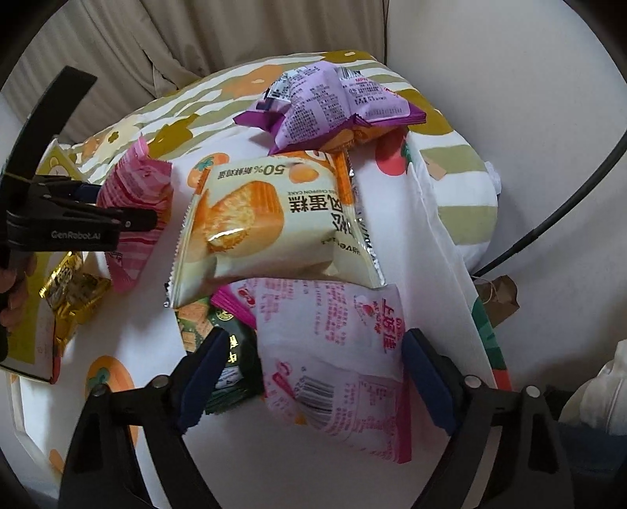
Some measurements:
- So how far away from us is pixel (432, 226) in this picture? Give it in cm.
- 10.7 centimetres
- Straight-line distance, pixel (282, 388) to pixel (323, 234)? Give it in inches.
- 2.7 inches
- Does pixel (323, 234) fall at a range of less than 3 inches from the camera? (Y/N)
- N
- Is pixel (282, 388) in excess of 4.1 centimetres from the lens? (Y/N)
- Y
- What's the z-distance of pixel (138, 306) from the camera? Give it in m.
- 0.156 metres
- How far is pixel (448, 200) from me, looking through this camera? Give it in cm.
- 37.5 centimetres
